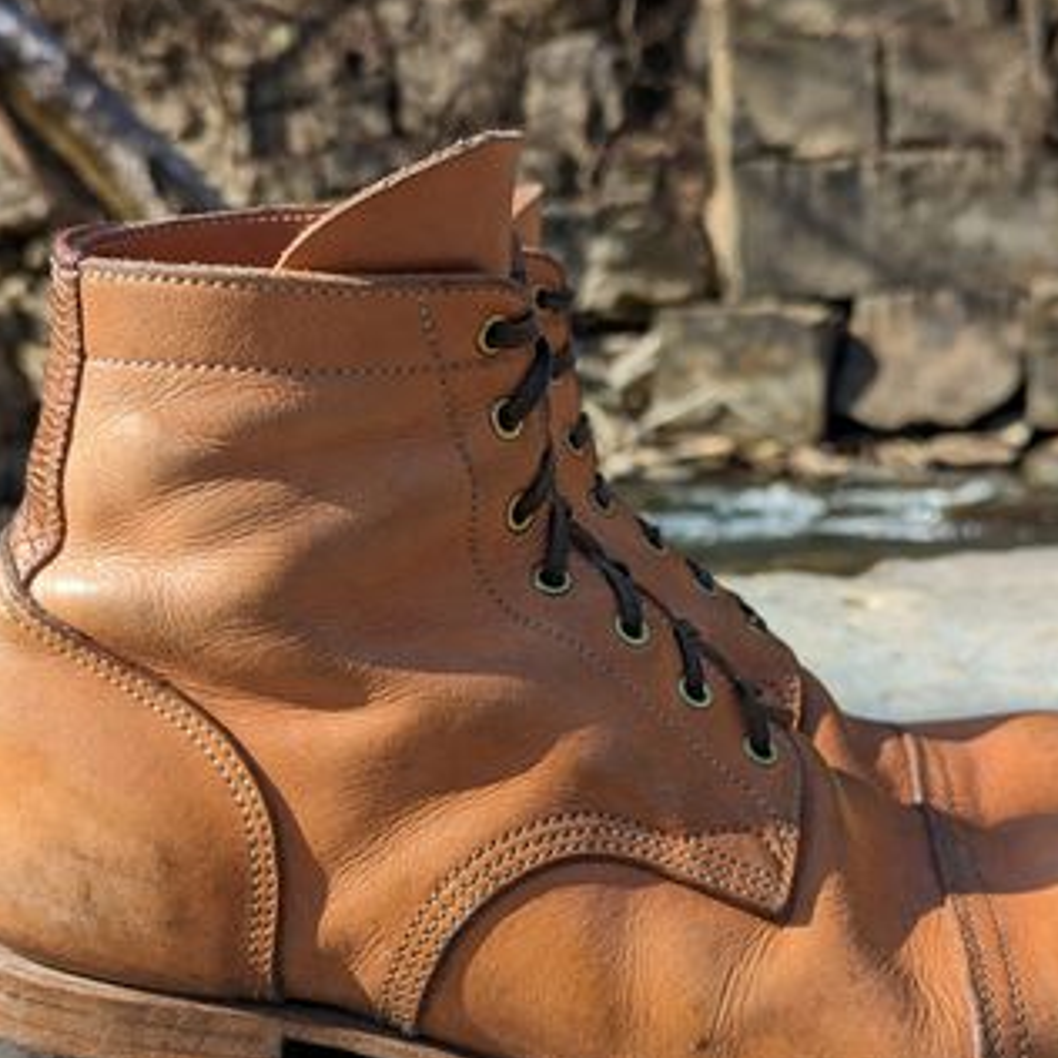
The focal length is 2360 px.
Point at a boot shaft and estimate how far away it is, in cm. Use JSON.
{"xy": [356, 587], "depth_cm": 52.0}
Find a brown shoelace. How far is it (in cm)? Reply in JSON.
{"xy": [590, 547], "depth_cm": 56.5}
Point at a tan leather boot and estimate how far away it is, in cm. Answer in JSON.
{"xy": [497, 781], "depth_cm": 52.6}
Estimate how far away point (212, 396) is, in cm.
51.3
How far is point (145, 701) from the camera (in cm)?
52.1
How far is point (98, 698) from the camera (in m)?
0.522
